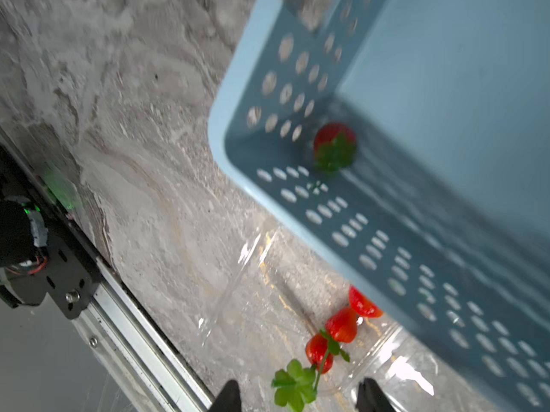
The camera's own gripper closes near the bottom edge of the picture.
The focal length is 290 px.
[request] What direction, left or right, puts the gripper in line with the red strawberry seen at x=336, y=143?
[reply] right
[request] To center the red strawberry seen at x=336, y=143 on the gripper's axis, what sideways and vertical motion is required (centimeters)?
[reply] 1.7 cm right and 5.7 cm up
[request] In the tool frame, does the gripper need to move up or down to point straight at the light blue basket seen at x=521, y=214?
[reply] up
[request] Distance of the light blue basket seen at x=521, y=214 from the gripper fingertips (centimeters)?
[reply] 14.9 cm
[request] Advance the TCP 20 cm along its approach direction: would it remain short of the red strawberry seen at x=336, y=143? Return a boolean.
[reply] false
